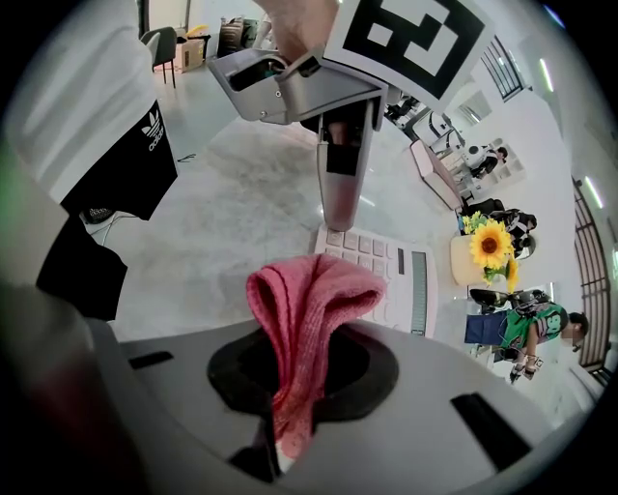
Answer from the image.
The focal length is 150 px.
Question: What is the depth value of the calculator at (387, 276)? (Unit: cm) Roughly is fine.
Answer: ~14 cm

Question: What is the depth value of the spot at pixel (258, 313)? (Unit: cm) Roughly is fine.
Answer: ~7 cm

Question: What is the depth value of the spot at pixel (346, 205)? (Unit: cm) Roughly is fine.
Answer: ~11 cm

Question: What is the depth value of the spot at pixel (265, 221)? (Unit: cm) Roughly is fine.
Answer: ~13 cm

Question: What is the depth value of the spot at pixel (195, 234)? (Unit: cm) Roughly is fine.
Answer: ~11 cm

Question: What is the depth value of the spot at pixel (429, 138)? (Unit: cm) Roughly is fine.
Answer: ~244 cm

